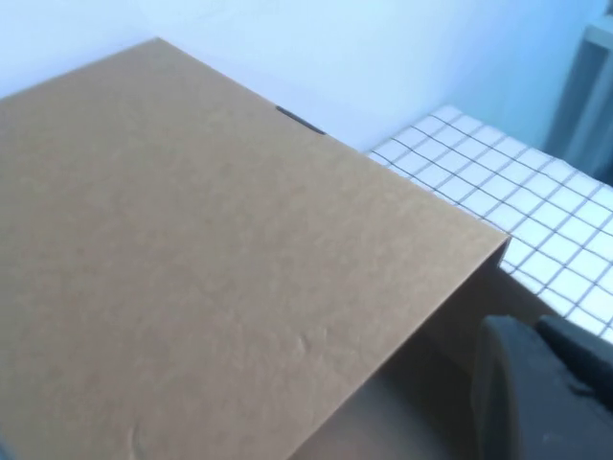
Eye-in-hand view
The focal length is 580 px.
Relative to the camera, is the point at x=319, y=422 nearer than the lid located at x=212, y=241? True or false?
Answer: true
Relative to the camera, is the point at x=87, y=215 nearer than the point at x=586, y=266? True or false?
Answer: true
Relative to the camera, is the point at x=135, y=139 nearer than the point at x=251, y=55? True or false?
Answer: true
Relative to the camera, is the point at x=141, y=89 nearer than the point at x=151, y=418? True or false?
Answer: false
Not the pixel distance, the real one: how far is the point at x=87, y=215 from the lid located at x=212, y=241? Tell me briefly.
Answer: Between the point at x=87, y=215 and the lid located at x=212, y=241, the distance is 82 mm.
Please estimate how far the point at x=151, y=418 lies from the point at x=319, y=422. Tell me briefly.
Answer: Measured point to point, the point at x=151, y=418 and the point at x=319, y=422 are 78 mm apart.
